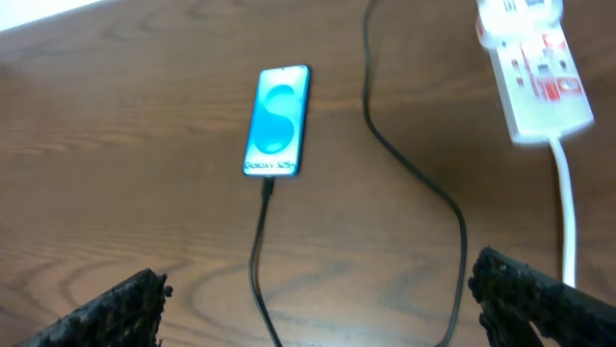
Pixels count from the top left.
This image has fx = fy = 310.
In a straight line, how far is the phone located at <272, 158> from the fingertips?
29.4 cm, roughly.
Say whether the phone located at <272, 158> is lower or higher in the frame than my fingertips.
In the frame, the phone located at <272, 158> appears higher than the fingertips.
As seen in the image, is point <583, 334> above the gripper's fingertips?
No.
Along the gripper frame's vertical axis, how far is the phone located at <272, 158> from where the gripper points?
The gripper should go 7.2 cm down.
